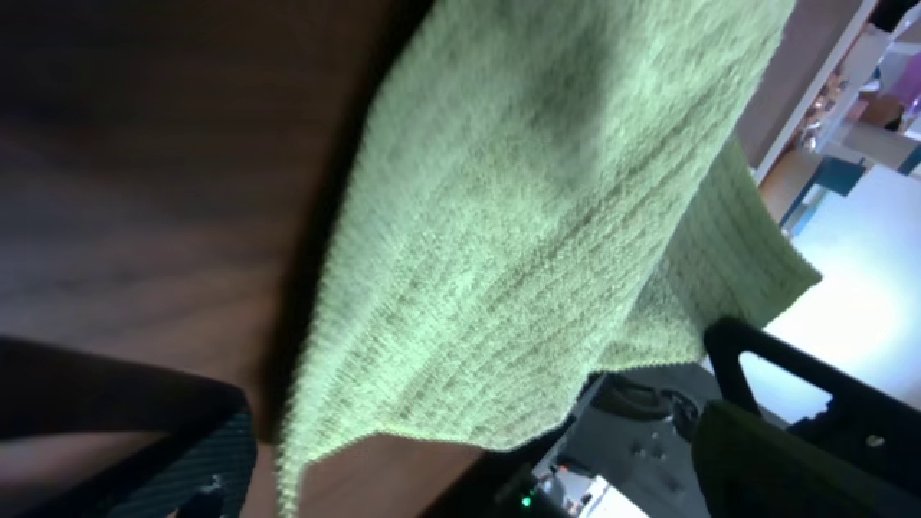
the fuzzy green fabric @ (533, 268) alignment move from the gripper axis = 2.0 cm to the right, 1.2 cm up
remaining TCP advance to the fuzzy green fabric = 4.6 cm
